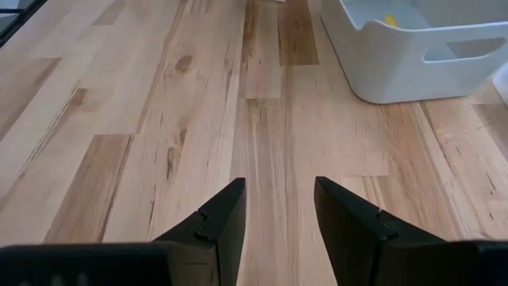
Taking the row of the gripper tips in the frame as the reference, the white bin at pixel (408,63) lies above it.
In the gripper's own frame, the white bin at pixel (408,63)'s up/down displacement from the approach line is 1.8 inches up.
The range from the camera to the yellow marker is 12.6 inches.
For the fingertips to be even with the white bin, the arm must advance 4.4 inches.
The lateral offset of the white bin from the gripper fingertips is 4.2 inches right.
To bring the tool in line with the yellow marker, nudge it right.
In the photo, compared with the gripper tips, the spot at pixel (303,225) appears lower.
